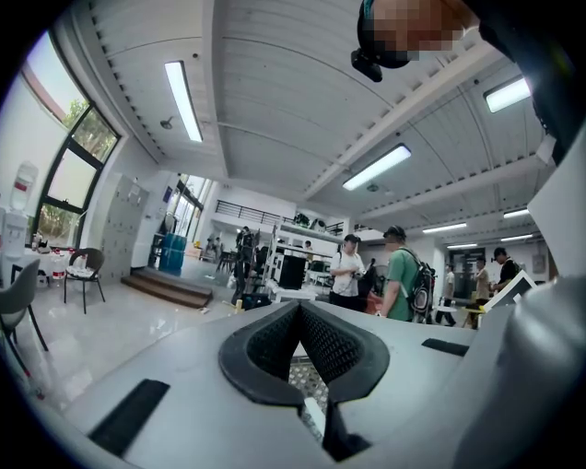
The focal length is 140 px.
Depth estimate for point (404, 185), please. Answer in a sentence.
Along the camera's viewing axis, point (404, 185) is 2.183 meters out.

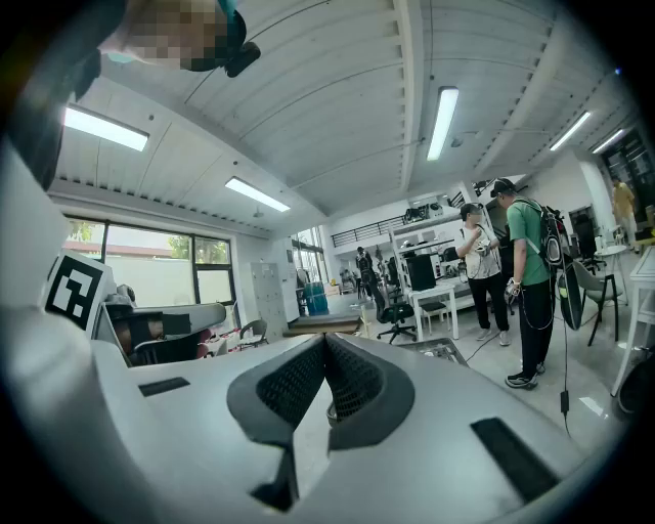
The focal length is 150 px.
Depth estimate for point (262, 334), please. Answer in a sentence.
Along the camera's viewing axis, point (262, 334) is 2.264 meters out.

